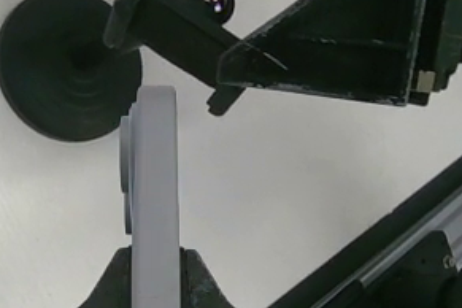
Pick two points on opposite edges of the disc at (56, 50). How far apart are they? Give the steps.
Physical span ~ 11.0 cm
Edge pixels: (25, 0), (107, 132)
Span in pixels = sqrt((107 - 25)**2 + (132 - 0)**2) = 155 px
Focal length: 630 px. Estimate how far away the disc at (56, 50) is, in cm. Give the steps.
Distance from the camera = focal length * physical span / span in pixels = 630 * 11.0 / 155 = 44.7 cm
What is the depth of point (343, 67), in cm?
27.1
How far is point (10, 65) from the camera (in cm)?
42.8
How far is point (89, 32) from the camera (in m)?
0.453
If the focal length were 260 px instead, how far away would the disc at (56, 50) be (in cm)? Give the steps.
Distance from the camera = focal length * physical span / span in pixels = 260 * 11.0 / 155 = 18.5 cm
